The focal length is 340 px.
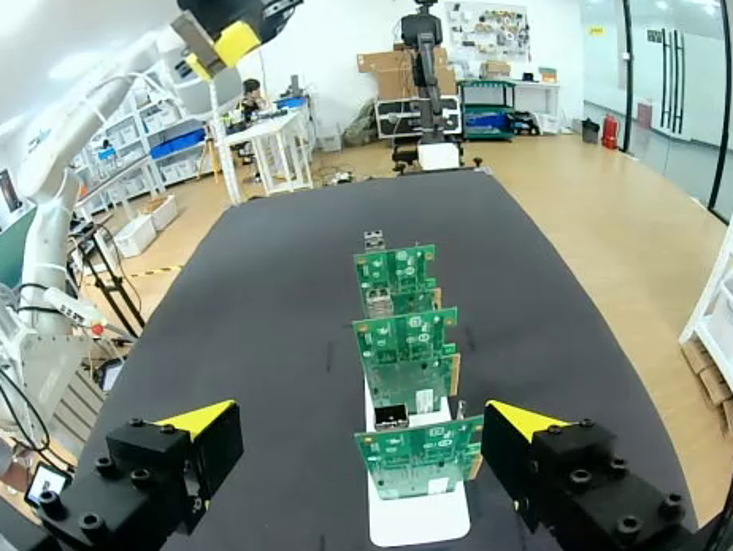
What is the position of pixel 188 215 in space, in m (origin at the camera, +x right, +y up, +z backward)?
(-1.833, 0.634, -3.066)

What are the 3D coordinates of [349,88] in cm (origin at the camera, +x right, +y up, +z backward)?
(-19.7, 213.9, -339.5)

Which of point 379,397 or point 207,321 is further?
point 207,321

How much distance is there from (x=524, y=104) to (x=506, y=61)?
61.7 cm

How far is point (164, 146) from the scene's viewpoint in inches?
141.87

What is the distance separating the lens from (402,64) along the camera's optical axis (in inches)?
116.78

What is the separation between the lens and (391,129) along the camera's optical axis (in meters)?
3.283

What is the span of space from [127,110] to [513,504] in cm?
533.9

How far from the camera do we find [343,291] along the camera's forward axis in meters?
0.473

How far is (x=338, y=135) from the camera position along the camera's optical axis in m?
3.649

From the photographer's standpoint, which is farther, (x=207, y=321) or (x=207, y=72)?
(x=207, y=321)

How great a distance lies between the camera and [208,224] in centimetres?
273.7

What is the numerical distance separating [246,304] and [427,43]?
222.6 centimetres

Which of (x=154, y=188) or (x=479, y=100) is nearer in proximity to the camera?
(x=479, y=100)

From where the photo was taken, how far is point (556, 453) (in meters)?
0.058

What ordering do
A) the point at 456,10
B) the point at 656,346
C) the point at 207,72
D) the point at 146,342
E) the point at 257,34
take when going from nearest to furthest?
the point at 207,72 → the point at 257,34 → the point at 146,342 → the point at 656,346 → the point at 456,10

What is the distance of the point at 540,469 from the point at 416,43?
2.515 m

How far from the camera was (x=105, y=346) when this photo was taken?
3.715 feet

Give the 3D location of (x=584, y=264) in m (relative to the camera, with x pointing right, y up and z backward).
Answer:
(1.177, 0.071, -1.538)

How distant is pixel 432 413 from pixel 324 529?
0.139 meters

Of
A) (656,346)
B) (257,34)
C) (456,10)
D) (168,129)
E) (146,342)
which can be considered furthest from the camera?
(168,129)

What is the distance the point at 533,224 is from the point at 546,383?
0.342m

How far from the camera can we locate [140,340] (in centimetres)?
44.2
